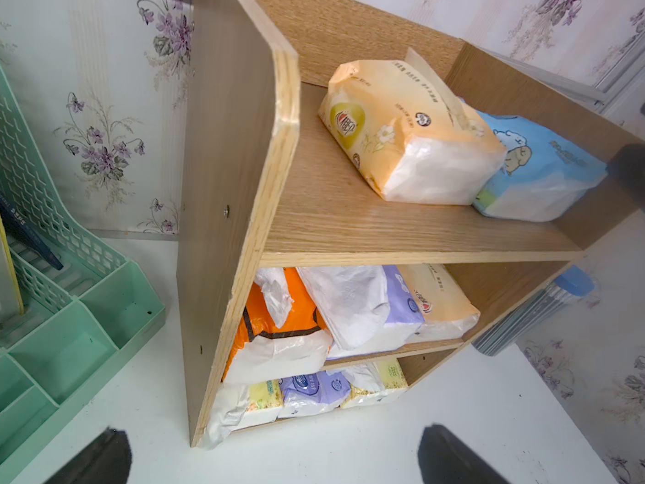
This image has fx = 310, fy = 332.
Query: do i go right to grab the tissue box at pixel (406,319)?
Result: Yep.
Query: Say whether the pale yellow pack at pixel (421,145) is less than 10 centimeters from the pincer tips.
Result: Nope.
Query: Before grasping the blue pack at pixel (549,172), does the gripper need to go left?
Result: Nope.
Query: From the gripper's perspective, how far above or below its aim is the blue pack at pixel (549,172)? (Unit: cm)
Result: Up 4.1 centimeters.
